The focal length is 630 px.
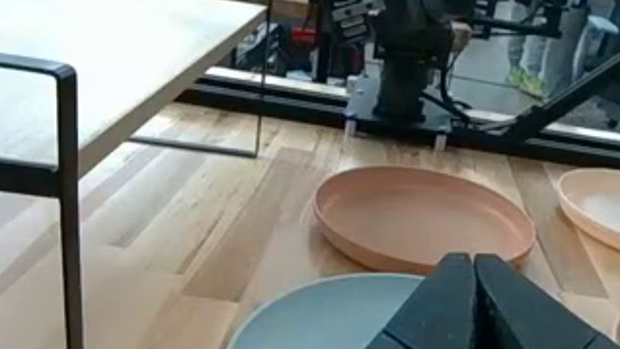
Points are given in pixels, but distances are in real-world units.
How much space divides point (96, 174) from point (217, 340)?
0.860 feet

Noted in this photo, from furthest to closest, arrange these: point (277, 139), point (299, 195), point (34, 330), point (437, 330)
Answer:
point (277, 139) → point (299, 195) → point (34, 330) → point (437, 330)

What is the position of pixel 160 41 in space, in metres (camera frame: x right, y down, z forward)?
(-0.096, -0.087, 0.437)

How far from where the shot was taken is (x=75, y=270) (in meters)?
0.276

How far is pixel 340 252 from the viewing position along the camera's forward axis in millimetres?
501

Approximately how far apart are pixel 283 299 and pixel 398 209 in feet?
0.712

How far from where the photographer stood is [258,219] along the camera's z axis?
544mm

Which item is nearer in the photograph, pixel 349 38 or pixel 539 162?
pixel 349 38

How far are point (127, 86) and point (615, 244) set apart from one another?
433 mm

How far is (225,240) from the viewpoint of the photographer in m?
0.504

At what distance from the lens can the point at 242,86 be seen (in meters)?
0.825

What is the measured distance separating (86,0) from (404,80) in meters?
0.355

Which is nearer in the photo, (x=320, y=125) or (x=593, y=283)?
(x=593, y=283)

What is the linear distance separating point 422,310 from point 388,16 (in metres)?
0.559

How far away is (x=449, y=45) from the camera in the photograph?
717 millimetres

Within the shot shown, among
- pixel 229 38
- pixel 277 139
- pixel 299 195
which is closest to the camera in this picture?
pixel 229 38

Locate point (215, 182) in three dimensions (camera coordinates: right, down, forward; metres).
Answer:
(-0.084, 0.007, 0.603)

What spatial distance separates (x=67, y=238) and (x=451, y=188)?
1.410ft

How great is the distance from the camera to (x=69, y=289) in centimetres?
27.9

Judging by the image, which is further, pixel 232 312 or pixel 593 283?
pixel 593 283

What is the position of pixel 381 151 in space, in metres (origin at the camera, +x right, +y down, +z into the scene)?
(0.083, -0.027, 0.724)

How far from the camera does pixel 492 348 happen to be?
3.19 inches

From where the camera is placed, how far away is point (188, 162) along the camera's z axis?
2.100 feet
